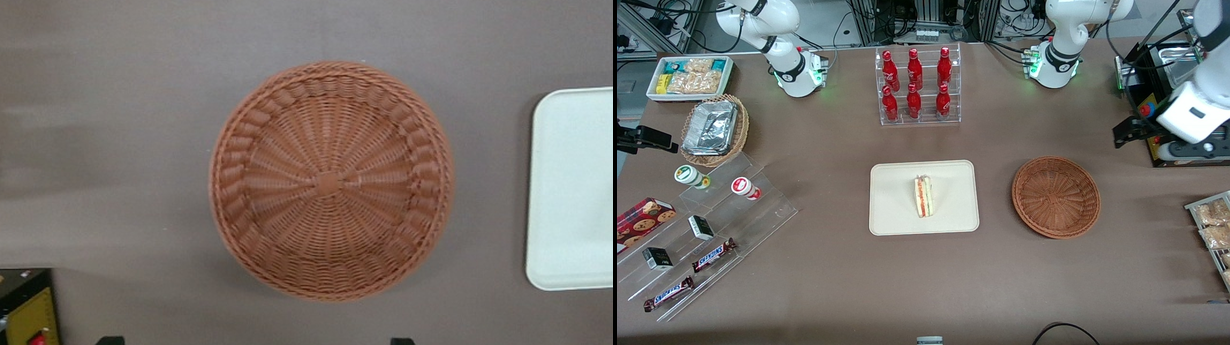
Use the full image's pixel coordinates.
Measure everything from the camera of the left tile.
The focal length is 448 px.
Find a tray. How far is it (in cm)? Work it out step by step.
Location: (585, 195)
Edge pixels: (592, 87), (592, 288)
Apparent size = 288 - 87 = 201 px
Actual size ≈ 26.6 cm
Distance from the camera = focal length · actual size / apparent size = 448 · 26.6 / 201 = 59.3 cm
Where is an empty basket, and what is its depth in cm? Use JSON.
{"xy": [330, 178], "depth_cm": 57.7}
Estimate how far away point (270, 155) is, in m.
0.575
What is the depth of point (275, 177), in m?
0.581
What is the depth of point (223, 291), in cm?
62.7
